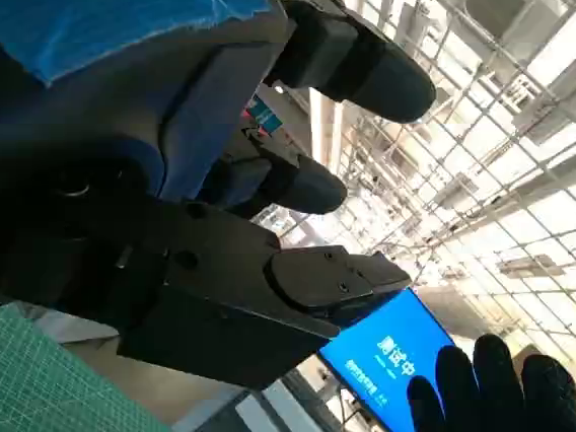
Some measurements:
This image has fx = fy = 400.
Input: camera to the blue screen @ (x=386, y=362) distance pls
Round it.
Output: 4 ft
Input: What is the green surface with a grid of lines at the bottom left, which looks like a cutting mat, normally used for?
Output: Protecting a table while cutting
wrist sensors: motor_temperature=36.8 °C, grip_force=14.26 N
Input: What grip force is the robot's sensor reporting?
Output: 14.26 N
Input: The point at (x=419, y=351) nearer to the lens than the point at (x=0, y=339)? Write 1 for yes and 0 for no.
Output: 0
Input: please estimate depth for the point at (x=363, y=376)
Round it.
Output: 4 ft
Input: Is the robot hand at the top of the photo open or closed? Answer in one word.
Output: Open
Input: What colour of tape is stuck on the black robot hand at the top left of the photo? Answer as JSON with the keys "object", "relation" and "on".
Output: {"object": "blue tape", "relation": "on", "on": "black robot hand"}
